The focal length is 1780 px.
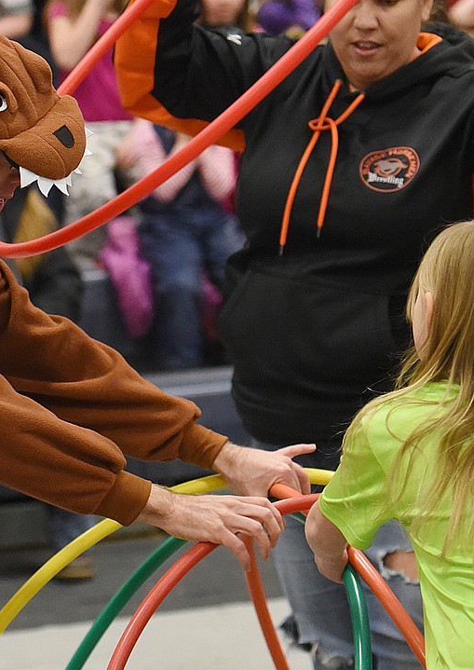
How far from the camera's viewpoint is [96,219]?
3.28 m

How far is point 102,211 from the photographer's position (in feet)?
10.4

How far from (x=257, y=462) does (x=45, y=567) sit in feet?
1.38

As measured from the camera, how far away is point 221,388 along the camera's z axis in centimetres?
637

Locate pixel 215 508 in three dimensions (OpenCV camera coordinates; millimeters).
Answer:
(-33, 267, 2730)

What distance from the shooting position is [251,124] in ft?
11.5

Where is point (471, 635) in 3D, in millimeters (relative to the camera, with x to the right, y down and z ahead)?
(314, 403, 2381)

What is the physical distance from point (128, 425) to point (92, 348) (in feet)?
0.48

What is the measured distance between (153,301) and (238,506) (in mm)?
3850

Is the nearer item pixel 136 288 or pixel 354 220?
pixel 354 220

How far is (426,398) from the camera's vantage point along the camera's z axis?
2446mm

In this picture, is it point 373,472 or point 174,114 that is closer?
point 373,472

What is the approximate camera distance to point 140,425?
9.72ft

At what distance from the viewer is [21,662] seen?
5019 millimetres

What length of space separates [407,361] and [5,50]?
2.41 ft

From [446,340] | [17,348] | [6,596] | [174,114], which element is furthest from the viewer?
[6,596]

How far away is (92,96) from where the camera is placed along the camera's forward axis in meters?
6.75

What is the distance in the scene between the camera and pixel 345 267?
3307 millimetres

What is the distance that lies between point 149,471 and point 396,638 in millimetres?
2793

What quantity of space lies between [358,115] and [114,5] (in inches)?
138

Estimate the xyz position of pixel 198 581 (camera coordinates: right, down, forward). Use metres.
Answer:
(-0.13, 0.82, 5.87)

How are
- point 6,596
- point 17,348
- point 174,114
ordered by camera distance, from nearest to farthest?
point 17,348 → point 174,114 → point 6,596

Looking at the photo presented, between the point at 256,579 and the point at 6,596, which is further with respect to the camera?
the point at 6,596
